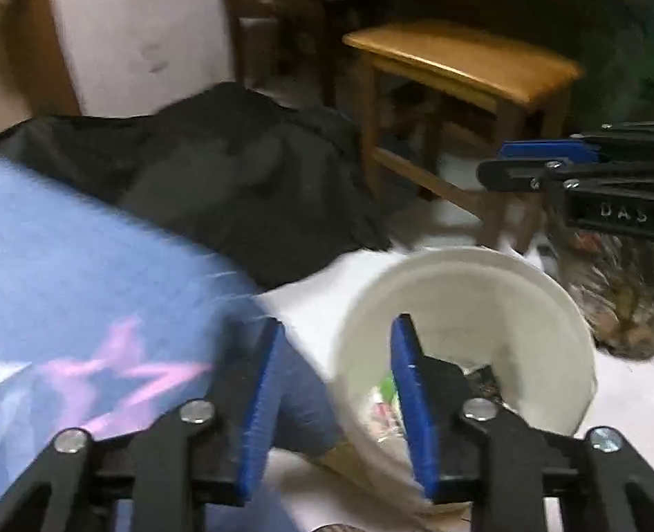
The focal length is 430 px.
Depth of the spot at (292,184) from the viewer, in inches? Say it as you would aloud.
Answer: Thirty-five inches.
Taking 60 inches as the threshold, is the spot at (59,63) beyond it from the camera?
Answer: No.
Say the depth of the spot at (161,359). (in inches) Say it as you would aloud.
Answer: Six inches.
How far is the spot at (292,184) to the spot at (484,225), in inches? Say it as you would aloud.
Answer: Sixteen inches.
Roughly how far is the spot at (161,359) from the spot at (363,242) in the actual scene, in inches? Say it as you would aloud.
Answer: Thirty-one inches.
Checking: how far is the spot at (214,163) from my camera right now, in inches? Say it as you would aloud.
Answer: Thirty-three inches.
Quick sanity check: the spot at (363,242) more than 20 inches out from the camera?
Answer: Yes.
